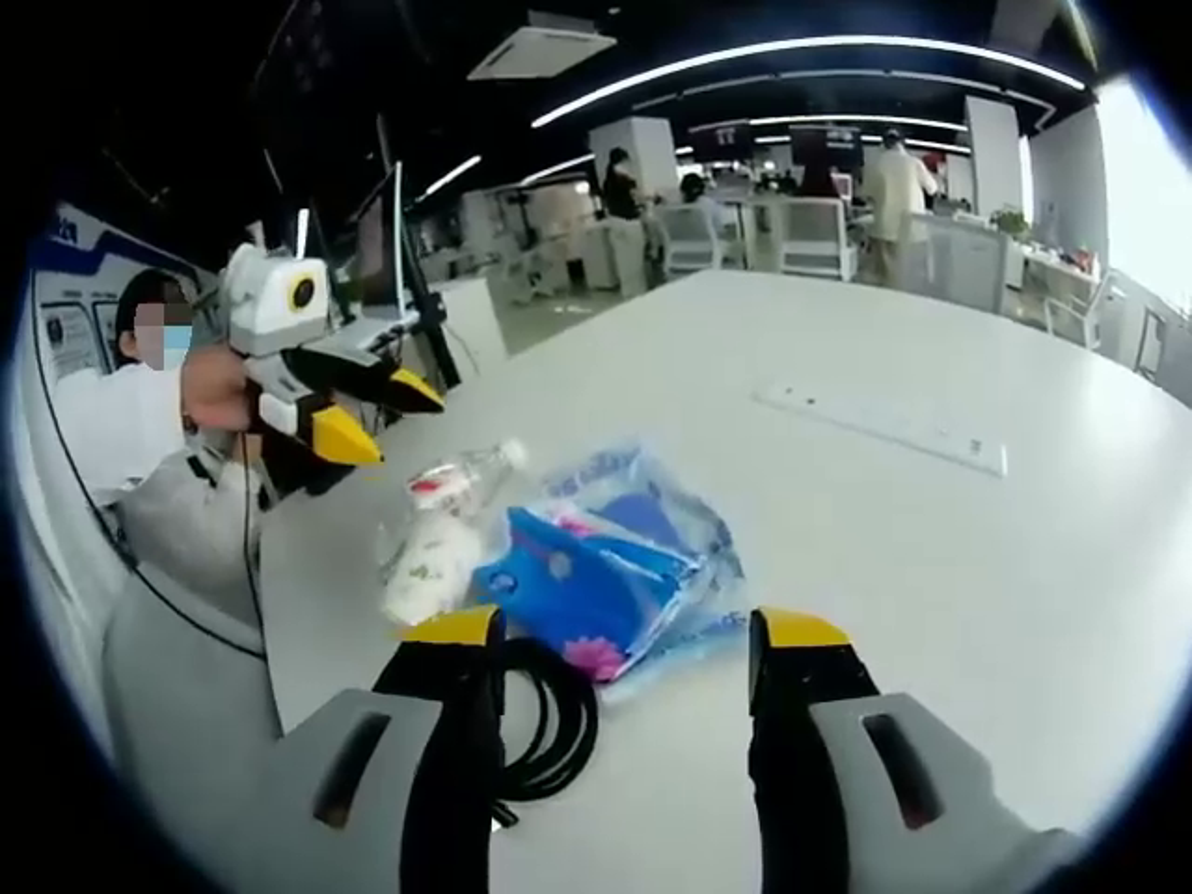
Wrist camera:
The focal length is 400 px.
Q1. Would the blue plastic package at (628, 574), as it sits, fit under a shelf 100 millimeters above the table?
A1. Yes.

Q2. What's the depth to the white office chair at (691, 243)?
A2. Somewhere near 2642 millimeters.

